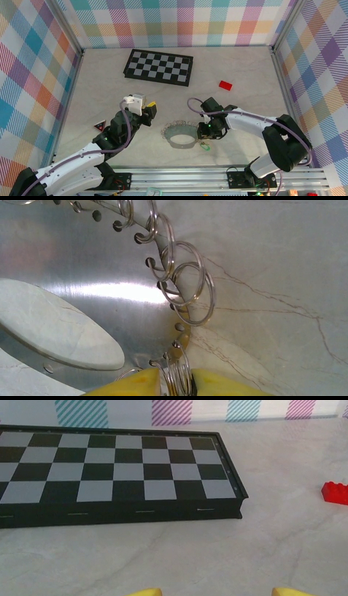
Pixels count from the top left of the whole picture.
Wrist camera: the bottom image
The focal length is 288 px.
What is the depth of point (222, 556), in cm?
36.0
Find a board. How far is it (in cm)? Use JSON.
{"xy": [110, 476], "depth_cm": 38.2}
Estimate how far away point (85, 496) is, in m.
0.345
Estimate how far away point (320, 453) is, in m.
0.618
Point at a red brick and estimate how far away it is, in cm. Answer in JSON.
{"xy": [343, 493], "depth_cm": 47.8}
